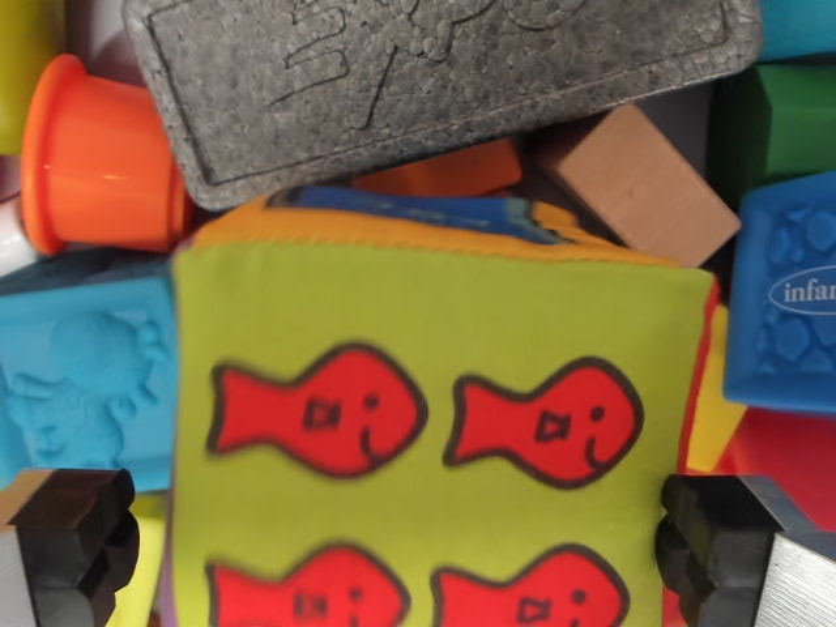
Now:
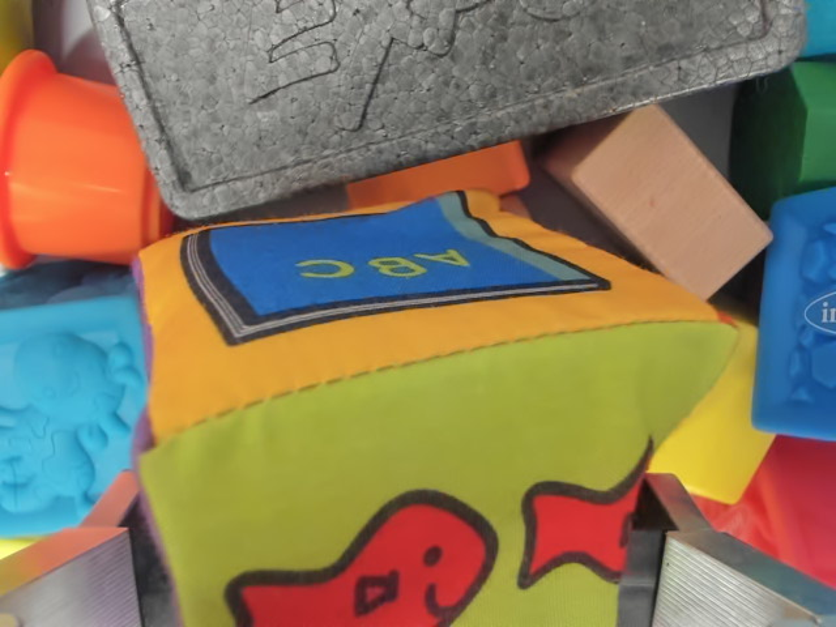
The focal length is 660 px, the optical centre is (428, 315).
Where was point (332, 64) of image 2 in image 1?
[342, 70]
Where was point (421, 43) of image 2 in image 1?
[421, 51]
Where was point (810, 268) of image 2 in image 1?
[774, 253]
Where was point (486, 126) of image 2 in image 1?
[480, 124]
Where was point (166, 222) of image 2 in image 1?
[188, 213]
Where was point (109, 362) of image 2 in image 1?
[138, 338]
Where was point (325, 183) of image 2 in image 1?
[336, 177]
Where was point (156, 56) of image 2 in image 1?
[183, 64]
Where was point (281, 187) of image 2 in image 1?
[296, 180]
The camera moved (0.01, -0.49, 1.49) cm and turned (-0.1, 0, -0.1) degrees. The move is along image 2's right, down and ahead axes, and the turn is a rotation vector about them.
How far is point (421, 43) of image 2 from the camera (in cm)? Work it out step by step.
In image 1: (421, 51)
Lens distortion: small
Corrected for the turn = (421, 51) rotated by (0.1, 0, 0.1) degrees = (421, 50)
Parallax in y = 50 - 43 = 7 px, too small to triangulate
Depth by eye ≈ 12.2 cm
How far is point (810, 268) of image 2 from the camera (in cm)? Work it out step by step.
In image 1: (774, 253)
Lens distortion: small
Corrected for the turn = (774, 253) rotated by (0.1, 0, 0.1) degrees = (774, 252)
Parallax in x = 774 - 810 = -36 px
Pixels from centre = 774 - 428 = 346 px
Depth = (focal length × move right - pixels from centre × move ahead) / parallax = (660 × 0.01 - 346 × 1.49) / (-36) = (6.6 - 515.54) / (-36) = -508.94 / (-36) = 14.1 cm
